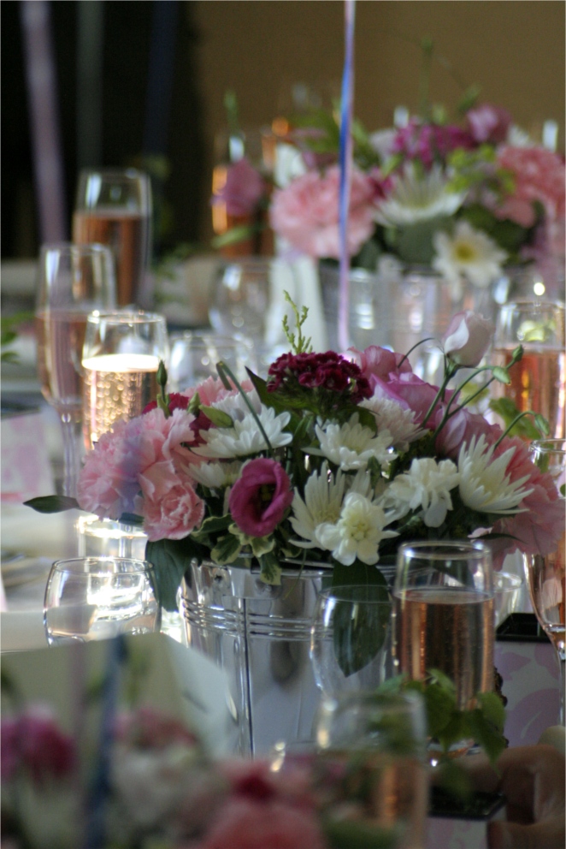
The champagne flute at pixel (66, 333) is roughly 0.06 m across.
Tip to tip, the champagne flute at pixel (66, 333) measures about 0.19 m.
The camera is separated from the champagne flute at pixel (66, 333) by 1.26 m.
